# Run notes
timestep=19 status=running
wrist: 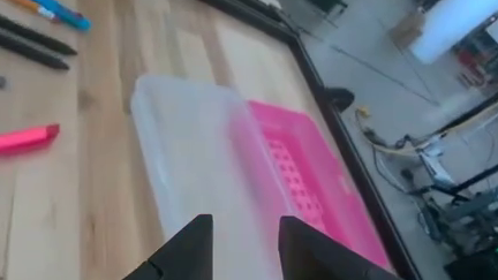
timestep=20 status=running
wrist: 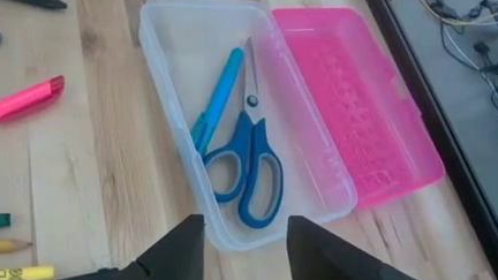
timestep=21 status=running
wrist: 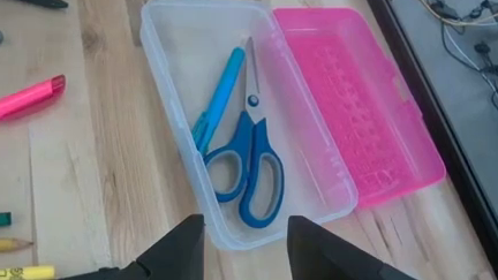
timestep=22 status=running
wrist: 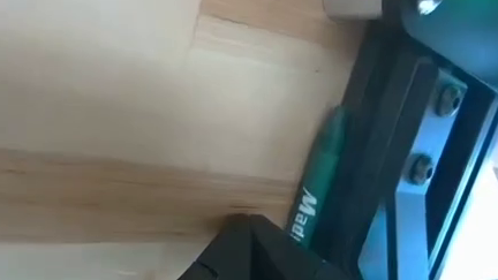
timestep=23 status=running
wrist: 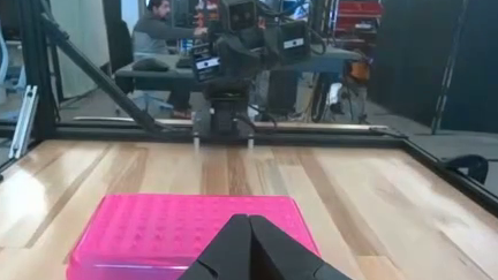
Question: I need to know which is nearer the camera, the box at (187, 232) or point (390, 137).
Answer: The nearer one is the box at (187, 232).

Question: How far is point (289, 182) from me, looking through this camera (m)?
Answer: Roughly 0.60 m from the viewpoint.

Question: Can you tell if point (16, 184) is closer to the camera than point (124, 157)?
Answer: Yep

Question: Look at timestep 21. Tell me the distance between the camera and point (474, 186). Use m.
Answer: Depth: 0.45 m.

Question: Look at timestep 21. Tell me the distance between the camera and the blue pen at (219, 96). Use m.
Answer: About 0.32 m from the camera.

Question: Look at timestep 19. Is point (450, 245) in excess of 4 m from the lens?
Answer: Nope

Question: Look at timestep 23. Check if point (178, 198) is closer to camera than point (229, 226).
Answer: Nope

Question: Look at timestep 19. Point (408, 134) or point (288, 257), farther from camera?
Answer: It's point (408, 134).

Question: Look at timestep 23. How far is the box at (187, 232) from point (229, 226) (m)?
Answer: Around 0.24 m, point to point.

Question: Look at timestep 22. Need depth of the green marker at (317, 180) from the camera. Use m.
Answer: Maybe 0.12 m.

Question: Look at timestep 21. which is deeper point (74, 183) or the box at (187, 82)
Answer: The box at (187, 82), I'd say.

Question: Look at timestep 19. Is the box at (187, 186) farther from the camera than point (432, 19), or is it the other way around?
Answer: My answer is point (432, 19).

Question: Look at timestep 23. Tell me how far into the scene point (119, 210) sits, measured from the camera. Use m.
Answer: Close to 0.35 m.

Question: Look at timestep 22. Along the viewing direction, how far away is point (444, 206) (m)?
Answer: Maybe 0.15 m.

